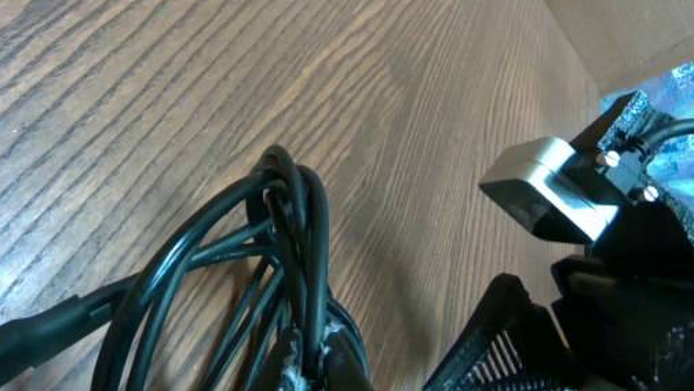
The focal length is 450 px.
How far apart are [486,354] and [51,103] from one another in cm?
22.7

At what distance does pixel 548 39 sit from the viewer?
70.5 centimetres

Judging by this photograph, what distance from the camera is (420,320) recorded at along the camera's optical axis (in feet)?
0.92

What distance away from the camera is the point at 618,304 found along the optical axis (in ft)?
0.61

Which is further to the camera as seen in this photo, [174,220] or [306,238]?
[174,220]

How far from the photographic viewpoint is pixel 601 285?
203 mm

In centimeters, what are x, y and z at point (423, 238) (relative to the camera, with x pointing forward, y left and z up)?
(30.9, -5.1, -2.9)

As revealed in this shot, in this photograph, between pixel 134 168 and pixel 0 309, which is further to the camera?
pixel 134 168

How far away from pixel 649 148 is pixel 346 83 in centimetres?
18.4

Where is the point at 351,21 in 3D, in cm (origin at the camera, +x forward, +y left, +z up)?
(33.1, -0.3, 12.9)

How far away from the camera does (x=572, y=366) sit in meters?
0.23

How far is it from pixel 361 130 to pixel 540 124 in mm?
341

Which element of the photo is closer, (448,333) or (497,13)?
(448,333)

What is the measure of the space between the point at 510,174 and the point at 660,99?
0.77 m

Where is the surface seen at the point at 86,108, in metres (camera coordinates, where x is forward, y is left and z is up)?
(0.174, 0.106, 0.035)

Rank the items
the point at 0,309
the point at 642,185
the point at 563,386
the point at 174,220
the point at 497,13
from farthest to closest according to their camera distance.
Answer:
the point at 497,13, the point at 563,386, the point at 174,220, the point at 642,185, the point at 0,309

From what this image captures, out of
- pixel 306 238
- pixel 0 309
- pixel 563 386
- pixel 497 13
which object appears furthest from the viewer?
pixel 497 13

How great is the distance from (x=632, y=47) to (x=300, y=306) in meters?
0.87

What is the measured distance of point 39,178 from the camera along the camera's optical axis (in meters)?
0.15

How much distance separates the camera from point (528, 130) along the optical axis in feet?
1.70

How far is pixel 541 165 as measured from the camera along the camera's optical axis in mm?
174

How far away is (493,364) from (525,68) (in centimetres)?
45.4

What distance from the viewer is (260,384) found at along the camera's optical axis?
0.223 feet
